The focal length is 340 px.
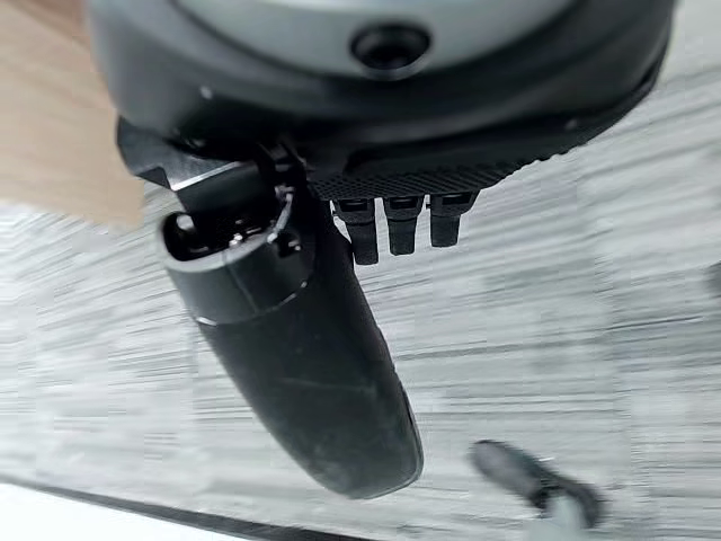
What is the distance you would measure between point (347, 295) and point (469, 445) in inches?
24.17

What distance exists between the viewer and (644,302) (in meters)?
0.490

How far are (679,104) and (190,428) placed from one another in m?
1.212

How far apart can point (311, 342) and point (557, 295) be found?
570 mm

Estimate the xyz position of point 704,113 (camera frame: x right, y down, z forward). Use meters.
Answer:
(0.495, -0.241, 0.482)

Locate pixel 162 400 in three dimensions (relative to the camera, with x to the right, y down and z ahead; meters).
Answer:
(-0.569, 0.346, 0.997)

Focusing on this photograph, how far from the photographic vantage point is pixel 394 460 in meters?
0.094

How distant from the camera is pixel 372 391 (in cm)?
8.3

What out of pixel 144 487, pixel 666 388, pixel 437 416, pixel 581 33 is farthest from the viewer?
pixel 144 487

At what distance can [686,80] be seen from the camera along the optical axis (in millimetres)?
494

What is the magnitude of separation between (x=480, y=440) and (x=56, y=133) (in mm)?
1133

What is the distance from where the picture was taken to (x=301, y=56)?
0.142ft

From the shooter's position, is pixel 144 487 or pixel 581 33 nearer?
pixel 581 33

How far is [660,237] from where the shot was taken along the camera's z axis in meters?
0.490

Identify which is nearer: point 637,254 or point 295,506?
point 637,254

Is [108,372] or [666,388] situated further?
[108,372]

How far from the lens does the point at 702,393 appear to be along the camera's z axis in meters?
0.446

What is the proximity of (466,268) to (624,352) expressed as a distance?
10.07 inches

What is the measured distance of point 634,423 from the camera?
1.581 ft

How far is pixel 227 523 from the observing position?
2.619 feet

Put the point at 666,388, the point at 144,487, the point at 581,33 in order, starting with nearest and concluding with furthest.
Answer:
the point at 581,33 → the point at 666,388 → the point at 144,487

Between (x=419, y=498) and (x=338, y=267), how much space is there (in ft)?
2.270

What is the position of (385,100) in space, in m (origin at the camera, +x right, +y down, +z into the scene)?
(0.004, -0.025, 0.048)
